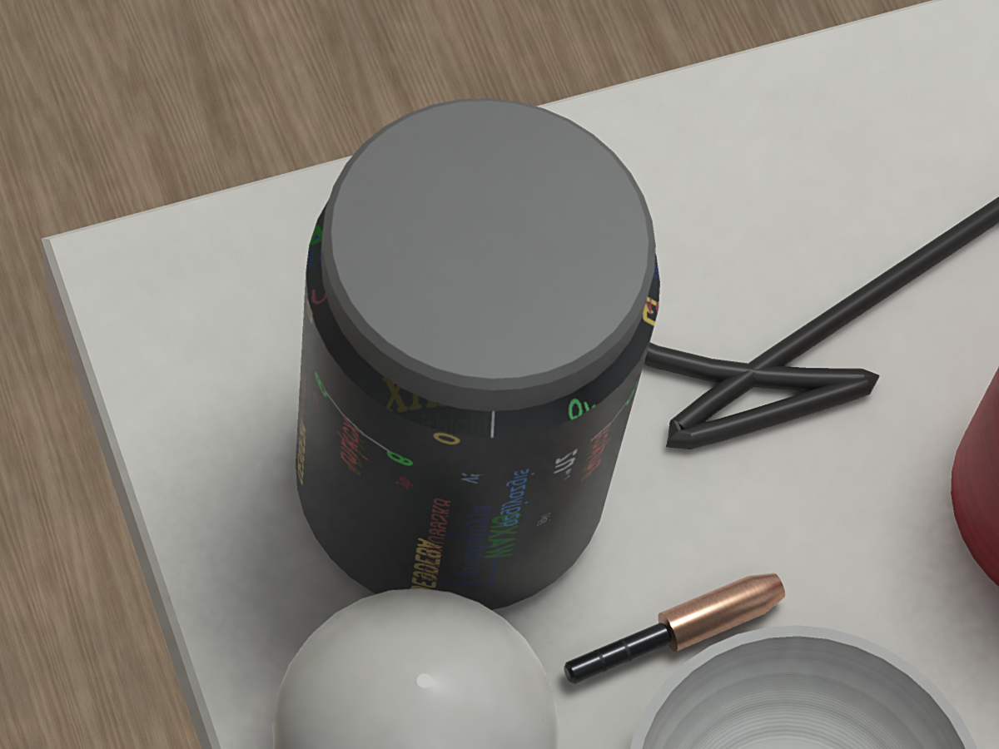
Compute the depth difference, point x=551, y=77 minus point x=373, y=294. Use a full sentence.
The depth of point x=551, y=77 exceeds that of point x=373, y=294 by 102.4 cm.
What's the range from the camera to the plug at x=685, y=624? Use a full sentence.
In camera coordinates, the plug at x=685, y=624 has a depth of 79.5 cm.
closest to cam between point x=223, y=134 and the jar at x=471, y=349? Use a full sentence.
The nearer to the camera, of point x=223, y=134 and the jar at x=471, y=349, is the jar at x=471, y=349.
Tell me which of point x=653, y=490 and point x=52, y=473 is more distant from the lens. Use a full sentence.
Looking at point x=653, y=490 and point x=52, y=473, the one further back is point x=52, y=473.
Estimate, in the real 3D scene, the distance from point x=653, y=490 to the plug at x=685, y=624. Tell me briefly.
Point x=653, y=490 and the plug at x=685, y=624 are 4.6 cm apart.
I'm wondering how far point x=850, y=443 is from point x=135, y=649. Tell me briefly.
Going straight from point x=135, y=649 to point x=850, y=443 covers 76.7 cm.
